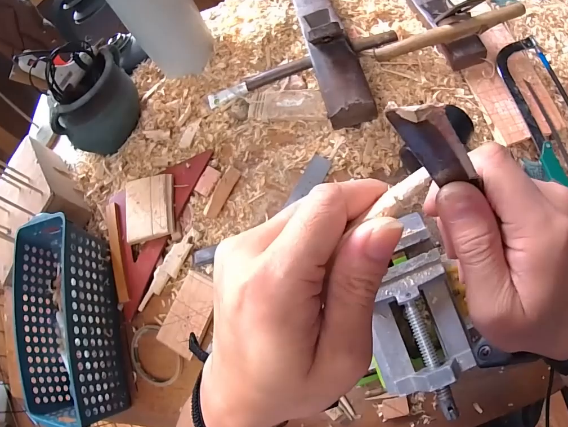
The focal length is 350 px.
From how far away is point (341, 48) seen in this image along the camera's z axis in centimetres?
42.0

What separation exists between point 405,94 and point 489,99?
122 millimetres

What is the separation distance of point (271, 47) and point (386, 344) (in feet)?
1.498

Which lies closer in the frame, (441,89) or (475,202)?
(475,202)

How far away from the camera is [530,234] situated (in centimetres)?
11.3

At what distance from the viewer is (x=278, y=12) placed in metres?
0.530

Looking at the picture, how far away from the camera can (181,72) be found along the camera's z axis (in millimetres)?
541

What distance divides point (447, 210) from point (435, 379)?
17.8cm

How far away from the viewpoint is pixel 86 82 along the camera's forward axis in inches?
16.98

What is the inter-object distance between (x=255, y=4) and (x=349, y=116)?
13.68 inches

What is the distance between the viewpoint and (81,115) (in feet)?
1.409

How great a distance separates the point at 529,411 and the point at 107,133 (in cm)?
89.3

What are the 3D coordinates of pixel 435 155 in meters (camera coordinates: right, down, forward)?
(0.057, -0.022, 0.120)

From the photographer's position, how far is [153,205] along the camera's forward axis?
1.537ft

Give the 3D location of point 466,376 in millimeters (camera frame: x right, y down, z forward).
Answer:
(203, 195, 329)

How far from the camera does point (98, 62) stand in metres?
0.434

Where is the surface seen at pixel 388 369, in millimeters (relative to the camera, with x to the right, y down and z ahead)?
(87, 140, 273)

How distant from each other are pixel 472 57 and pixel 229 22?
1.374 ft

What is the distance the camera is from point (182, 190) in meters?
0.482
